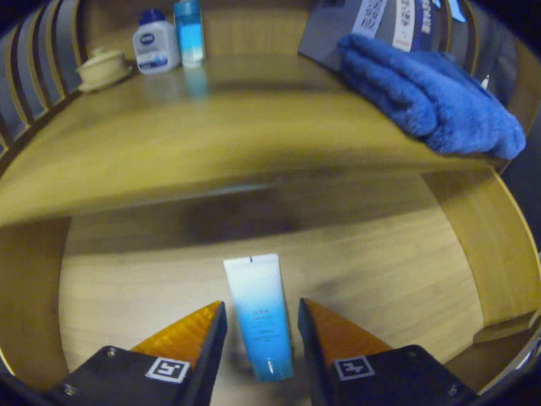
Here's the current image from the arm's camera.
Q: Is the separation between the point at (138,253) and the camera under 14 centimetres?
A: no
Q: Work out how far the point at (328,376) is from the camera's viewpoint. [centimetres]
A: 5.7 centimetres
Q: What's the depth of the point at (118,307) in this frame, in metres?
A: 0.162 metres
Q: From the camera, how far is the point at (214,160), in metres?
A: 0.123 metres
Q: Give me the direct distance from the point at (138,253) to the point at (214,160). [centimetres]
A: 15.6 centimetres
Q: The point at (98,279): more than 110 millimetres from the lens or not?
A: yes
